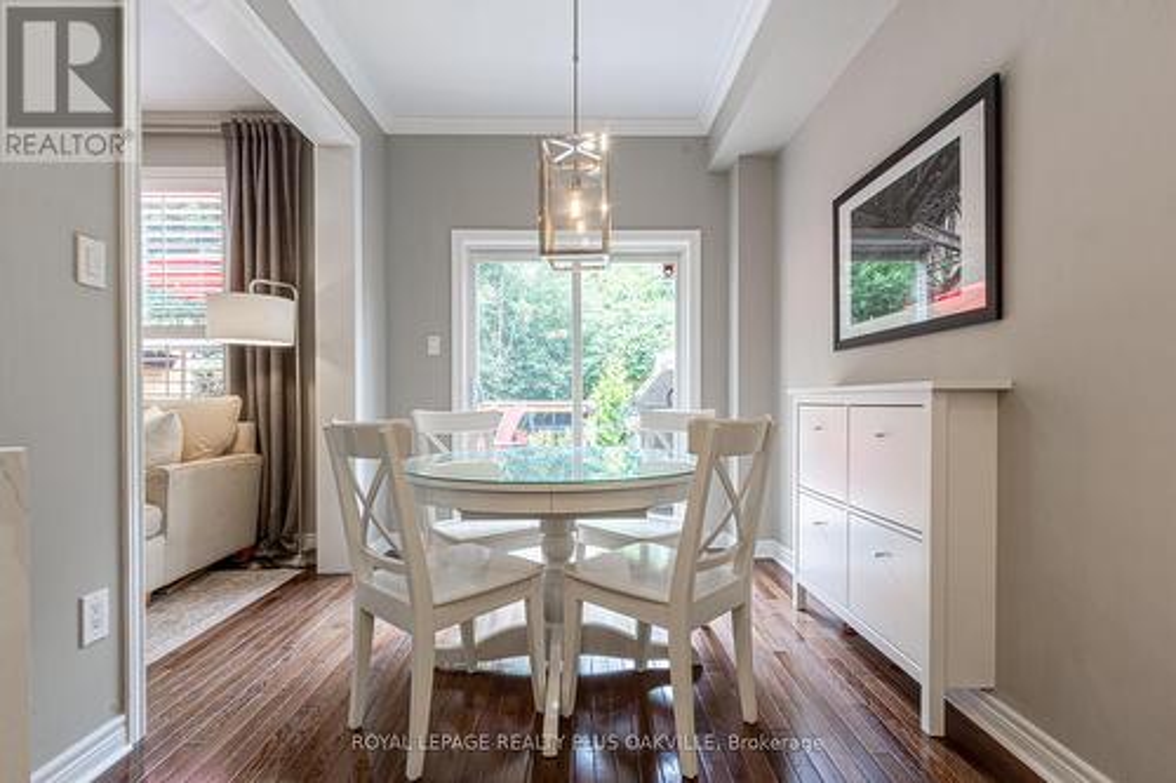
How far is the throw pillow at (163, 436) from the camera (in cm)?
296.9
